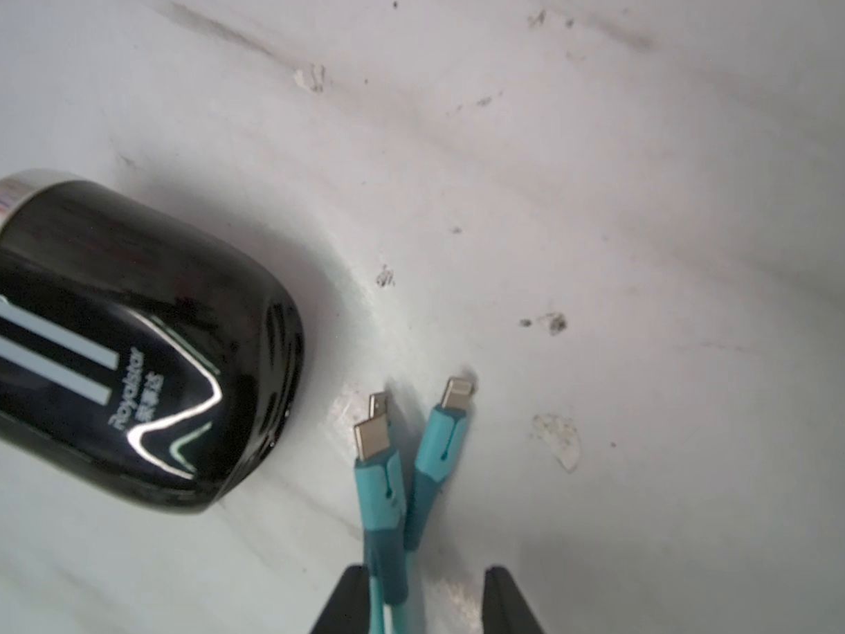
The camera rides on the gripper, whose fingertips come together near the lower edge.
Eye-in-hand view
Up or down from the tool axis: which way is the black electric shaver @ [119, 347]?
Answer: It's up in the gripper's frame.
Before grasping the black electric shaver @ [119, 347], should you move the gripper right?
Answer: Nope.
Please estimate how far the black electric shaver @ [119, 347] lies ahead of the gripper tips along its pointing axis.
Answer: That'd be 0.5 in.
